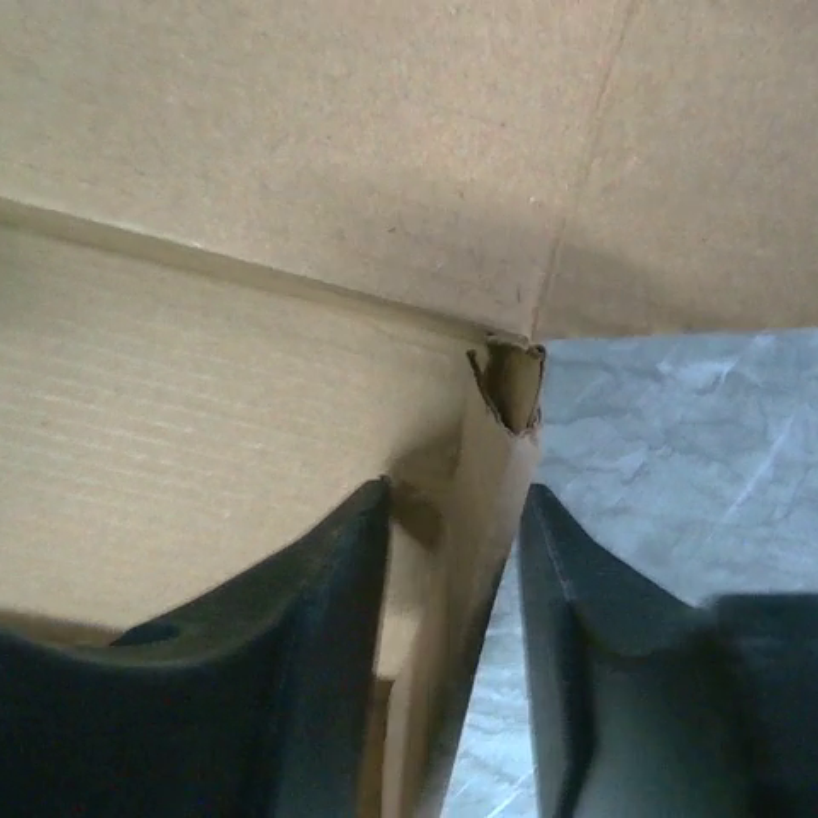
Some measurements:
1. Relative to my gripper, is the paper box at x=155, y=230 on the left or the right? Use a full sentence.
To grasp the paper box, the jaws have to slide left.
